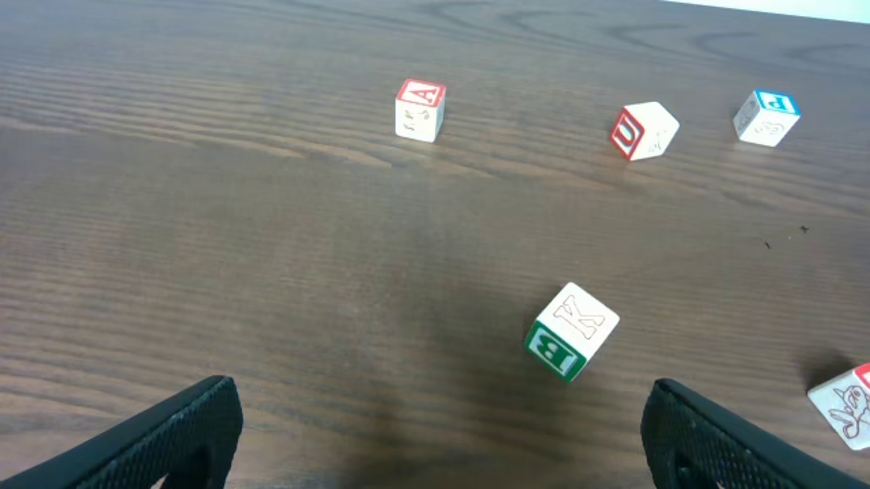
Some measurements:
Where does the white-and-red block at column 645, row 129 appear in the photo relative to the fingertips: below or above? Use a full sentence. In the photo, the white-and-red block at column 645, row 129 is above the fingertips.
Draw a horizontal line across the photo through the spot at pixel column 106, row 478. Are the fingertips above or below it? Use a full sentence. In the photo, the fingertips are above the spot at pixel column 106, row 478.
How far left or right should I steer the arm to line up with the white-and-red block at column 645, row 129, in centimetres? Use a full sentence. The lateral move that lines the hand up with the white-and-red block at column 645, row 129 is 14.6 centimetres to the right.
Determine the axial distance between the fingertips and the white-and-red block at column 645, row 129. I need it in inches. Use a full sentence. In the gripper's forward direction, the gap from the tips to the white-and-red block at column 645, row 129 measures 9.6 inches.
